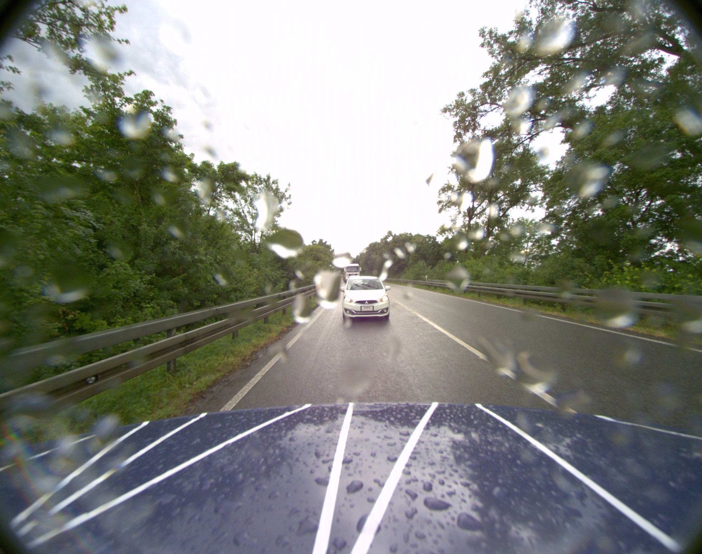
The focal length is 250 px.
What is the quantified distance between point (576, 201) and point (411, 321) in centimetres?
906

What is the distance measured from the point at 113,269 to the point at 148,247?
1.09 metres

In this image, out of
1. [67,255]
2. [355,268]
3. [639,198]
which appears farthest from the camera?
[355,268]

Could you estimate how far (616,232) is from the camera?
31.1 ft

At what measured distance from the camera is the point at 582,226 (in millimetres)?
10526

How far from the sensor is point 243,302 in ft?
31.5

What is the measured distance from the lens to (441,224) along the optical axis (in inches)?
1609

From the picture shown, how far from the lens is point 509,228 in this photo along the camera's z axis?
124 ft

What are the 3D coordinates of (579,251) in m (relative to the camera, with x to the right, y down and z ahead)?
(10.13, -1.25, 11.01)

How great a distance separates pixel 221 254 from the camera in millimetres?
9914

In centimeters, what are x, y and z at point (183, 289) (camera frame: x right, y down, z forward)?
(-501, 27, 732)

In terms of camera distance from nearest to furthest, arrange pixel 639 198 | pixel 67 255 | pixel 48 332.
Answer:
pixel 48 332 → pixel 67 255 → pixel 639 198

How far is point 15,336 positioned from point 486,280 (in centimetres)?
1980

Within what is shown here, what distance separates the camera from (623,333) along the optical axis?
6.12 meters

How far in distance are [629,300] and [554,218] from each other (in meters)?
6.17

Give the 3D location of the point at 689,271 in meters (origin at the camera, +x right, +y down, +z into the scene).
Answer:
(10.71, -0.25, 7.82)

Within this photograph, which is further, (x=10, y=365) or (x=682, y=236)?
(x=682, y=236)

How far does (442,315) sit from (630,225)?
7768 mm

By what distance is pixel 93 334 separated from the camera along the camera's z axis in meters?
4.53

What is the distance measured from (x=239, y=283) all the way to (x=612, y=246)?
599 inches

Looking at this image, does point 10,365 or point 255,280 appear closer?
point 10,365

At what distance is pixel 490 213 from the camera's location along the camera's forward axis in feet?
117

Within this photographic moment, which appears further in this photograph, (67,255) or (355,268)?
(355,268)
